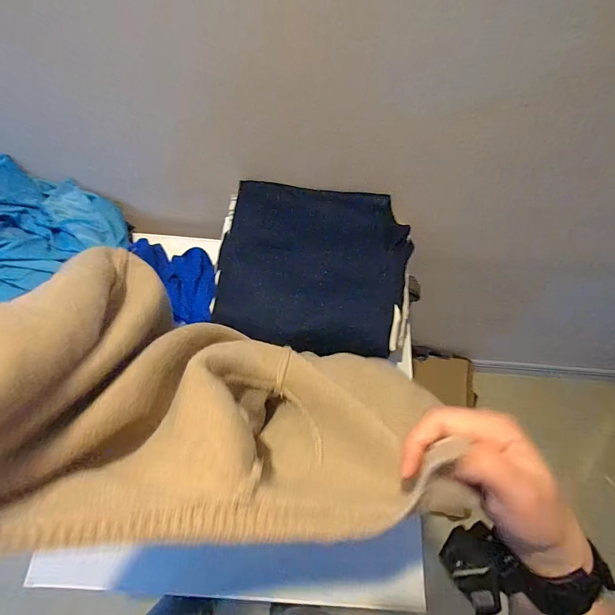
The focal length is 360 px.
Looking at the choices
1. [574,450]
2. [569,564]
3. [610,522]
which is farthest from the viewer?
[574,450]

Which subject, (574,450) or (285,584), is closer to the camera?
(285,584)

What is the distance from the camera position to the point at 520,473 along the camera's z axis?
200 mm

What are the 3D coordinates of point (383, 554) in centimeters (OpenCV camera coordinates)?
(11.6, 37.7, 55.6)

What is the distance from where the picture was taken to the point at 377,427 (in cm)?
31.6

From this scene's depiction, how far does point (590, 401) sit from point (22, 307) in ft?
6.36

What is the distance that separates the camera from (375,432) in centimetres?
31.2

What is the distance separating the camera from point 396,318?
57.1 centimetres

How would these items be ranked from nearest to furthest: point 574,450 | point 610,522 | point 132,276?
point 132,276
point 610,522
point 574,450

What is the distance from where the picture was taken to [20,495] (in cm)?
19.3

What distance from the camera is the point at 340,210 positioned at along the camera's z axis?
24.32 inches

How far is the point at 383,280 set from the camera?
579 millimetres

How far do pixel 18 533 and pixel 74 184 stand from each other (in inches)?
25.20

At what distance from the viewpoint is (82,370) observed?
0.836 ft

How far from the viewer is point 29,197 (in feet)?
2.08

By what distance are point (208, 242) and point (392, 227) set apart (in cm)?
36.9

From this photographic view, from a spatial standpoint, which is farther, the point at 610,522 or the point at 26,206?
the point at 610,522

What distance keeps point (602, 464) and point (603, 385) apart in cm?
31.2

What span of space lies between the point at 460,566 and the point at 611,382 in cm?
168.4

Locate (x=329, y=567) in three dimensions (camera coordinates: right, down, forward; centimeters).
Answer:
(3.3, 39.8, 55.7)

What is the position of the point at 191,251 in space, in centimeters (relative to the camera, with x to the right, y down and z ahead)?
(-21.7, -10.4, 68.2)

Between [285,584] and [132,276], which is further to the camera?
[285,584]

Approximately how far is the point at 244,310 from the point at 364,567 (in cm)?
43.3
